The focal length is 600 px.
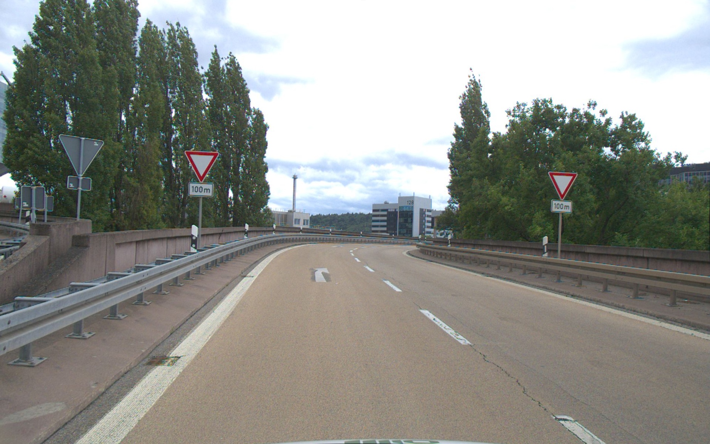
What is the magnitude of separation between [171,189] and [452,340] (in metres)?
46.4

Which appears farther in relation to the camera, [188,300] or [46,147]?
[46,147]

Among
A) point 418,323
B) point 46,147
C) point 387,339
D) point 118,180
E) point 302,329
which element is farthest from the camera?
point 118,180

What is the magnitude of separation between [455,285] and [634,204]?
16.7 m

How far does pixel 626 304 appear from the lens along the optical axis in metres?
11.7

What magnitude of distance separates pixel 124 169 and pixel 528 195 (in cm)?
2774

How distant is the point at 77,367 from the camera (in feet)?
18.8

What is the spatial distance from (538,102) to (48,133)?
84.7 feet

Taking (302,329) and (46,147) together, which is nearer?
(302,329)

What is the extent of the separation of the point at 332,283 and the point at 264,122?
48.0 m

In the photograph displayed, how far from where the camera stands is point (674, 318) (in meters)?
10.1

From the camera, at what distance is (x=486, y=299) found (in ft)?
40.5

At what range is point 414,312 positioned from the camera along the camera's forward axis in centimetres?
1040

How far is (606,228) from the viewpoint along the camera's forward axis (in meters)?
29.7

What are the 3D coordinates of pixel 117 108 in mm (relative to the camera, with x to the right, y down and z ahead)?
(-14621, -6263, 35849)

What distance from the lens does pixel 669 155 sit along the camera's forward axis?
29.0m

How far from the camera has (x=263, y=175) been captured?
197 feet

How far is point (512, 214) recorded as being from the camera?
1040 inches

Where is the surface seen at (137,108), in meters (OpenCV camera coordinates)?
(-15.74, -7.40, 42.05)

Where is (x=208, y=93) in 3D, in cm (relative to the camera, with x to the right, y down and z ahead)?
(-1515, -1183, 5934)

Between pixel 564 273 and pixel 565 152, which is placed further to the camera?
pixel 565 152

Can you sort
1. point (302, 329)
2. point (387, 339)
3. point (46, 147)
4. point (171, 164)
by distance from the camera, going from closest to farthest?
point (387, 339) → point (302, 329) → point (46, 147) → point (171, 164)

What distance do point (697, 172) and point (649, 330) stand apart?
43.6 metres
